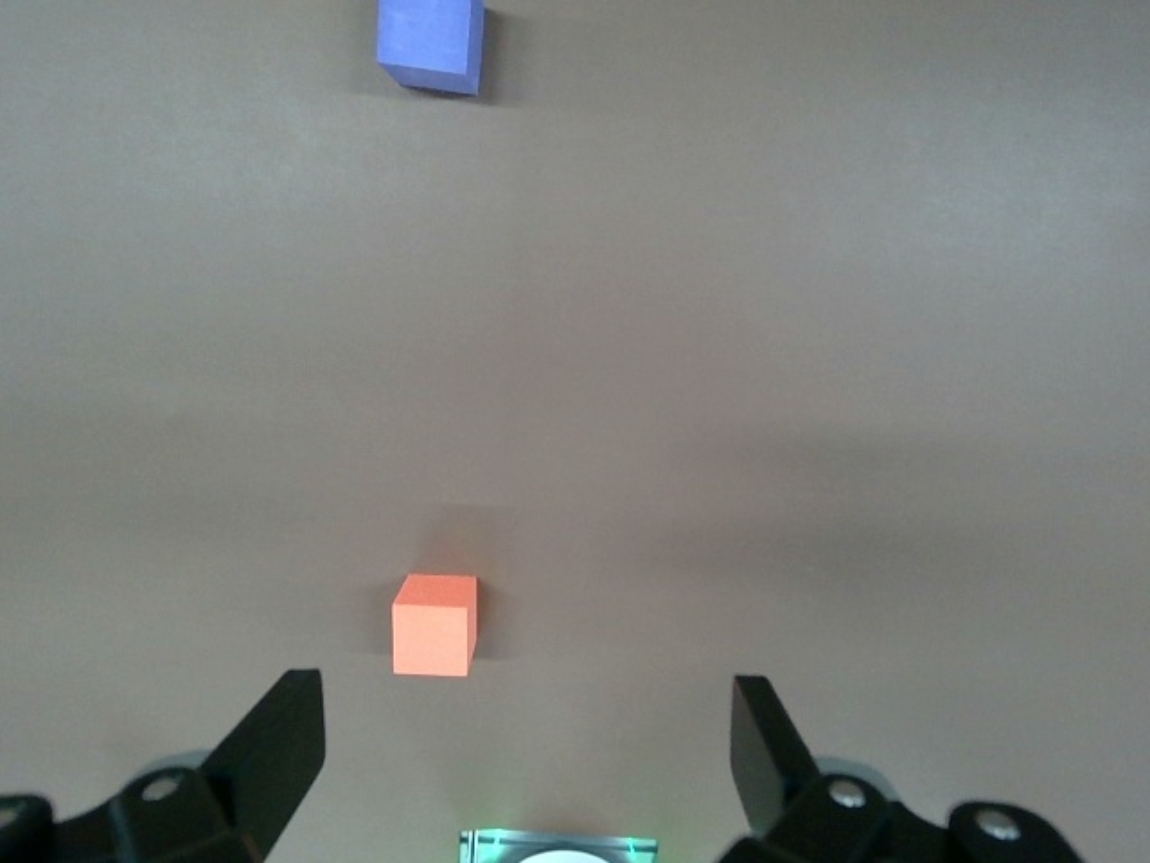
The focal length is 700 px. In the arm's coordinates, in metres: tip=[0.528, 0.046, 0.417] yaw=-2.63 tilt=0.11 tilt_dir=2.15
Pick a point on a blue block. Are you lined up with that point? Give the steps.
Blue block: pixel (428, 45)
Spot straight below the gripper: (557, 393)
Offset right in the image ≈ -0.081 m
Offset up in the image ≈ 0.245 m
Image right, in the arm's axes = (cos(yaw), sin(yaw)) = (cos(-2.63), sin(-2.63)) = (-0.872, -0.490)
Image up, in the arm's axes = (-sin(yaw), cos(yaw)) = (0.490, -0.872)
Move = offset right * image right + offset up * image up = -0.081 * (-0.872, -0.490) + 0.245 * (0.490, -0.872) = (0.191, -0.174) m
New position = tip + move = (0.528, 0.046) + (0.191, -0.174) = (0.719, -0.128) m
Length of the move = sqrt(0.191^2 + (-0.174)^2) = 0.258 m
Lined up (within 0.02 m)? 0.258 >= 0.02, so no
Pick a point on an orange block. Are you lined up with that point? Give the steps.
Orange block: pixel (437, 606)
Spot straight below the gripper: (557, 393)
Offset right in the image ≈ -0.099 m
Offset up in the image ≈ -0.167 m
Image right, in the arm's axes = (cos(yaw), sin(yaw)) = (cos(-2.63), sin(-2.63)) = (-0.872, -0.490)
Image up, in the arm's axes = (-sin(yaw), cos(yaw)) = (0.490, -0.872)
Move = offset right * image right + offset up * image up = -0.099 * (-0.872, -0.490) + (-0.167) * (0.490, -0.872) = (0.004, 0.194) m
New position = tip + move = (0.528, 0.046) + (0.004, 0.194) = (0.532, 0.240) m
Length of the move = sqrt(0.004^2 + 0.194^2) = 0.194 m
Lined up (within 0.02 m)? 0.194 >= 0.02, so no
